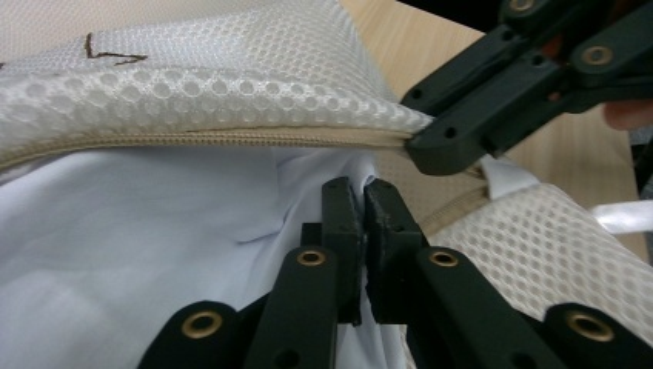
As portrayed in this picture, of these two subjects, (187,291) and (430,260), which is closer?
(430,260)

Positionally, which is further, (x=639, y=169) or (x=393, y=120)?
(x=639, y=169)

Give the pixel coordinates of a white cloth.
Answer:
(139,231)

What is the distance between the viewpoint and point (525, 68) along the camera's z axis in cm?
8.5

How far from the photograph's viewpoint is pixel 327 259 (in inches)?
2.62

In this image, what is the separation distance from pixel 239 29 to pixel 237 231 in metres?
0.087

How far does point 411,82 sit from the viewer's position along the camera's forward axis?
0.805 ft

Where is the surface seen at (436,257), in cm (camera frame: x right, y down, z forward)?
(2.2, 1.5, 6.8)

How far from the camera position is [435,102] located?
0.094 m

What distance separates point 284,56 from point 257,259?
0.282 feet

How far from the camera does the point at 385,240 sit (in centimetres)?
7.2

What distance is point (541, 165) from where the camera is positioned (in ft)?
0.725

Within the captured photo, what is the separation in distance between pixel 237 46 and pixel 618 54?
0.125 m

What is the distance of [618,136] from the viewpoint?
246 mm

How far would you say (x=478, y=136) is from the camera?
89mm

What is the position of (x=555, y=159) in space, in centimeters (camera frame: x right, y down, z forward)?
(15.5, -1.8, 22.6)

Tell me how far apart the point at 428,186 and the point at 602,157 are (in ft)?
0.585

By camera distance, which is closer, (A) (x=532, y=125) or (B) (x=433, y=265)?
(B) (x=433, y=265)
